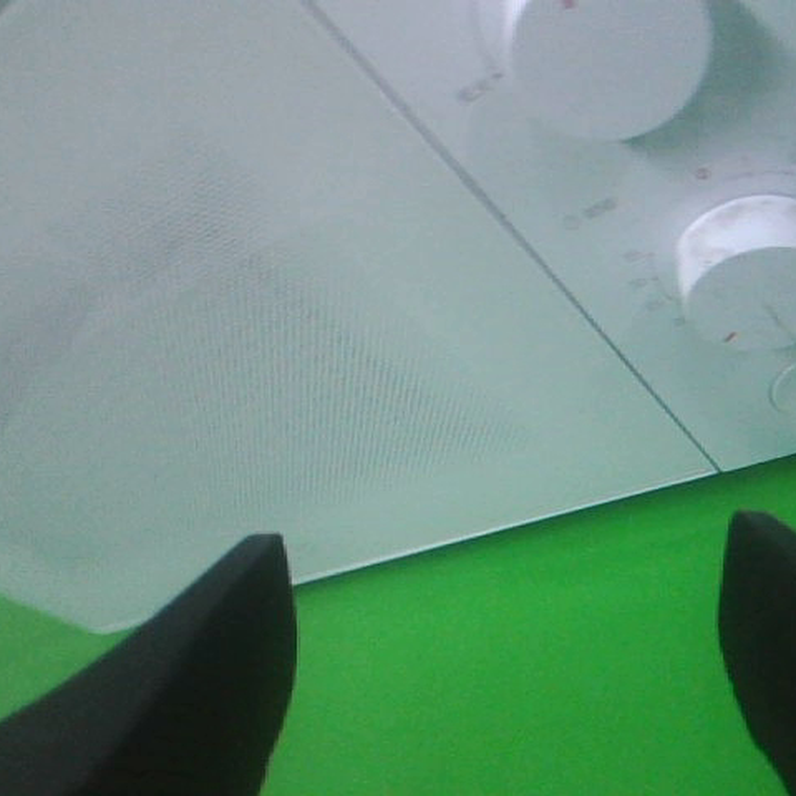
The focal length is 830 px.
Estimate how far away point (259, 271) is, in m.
0.23
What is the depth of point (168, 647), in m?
0.09
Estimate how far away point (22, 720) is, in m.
0.07
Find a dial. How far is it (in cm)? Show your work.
Position in the image: (763, 271)
Opposite edges: (738, 200), (780, 348)
Span in pixels = sqrt((780 - 738)^2 + (348 - 200)^2) = 154 px
Physical span ≈ 3.8 cm
Depth = focal length * physical span / span in pixels = 830 * 3.8 / 154 = 20.5 cm
